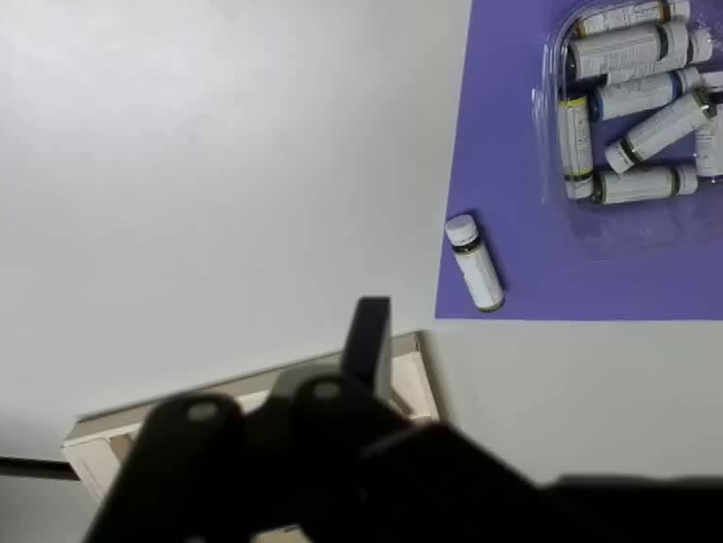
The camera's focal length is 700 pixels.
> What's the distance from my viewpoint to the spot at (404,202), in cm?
~51.4cm
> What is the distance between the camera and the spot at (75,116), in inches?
~18.8in
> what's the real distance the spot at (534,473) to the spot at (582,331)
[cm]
~16.5cm
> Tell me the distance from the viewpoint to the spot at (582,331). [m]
~0.579m
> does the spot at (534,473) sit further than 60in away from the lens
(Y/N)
N
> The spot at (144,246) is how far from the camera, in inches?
~20.7in
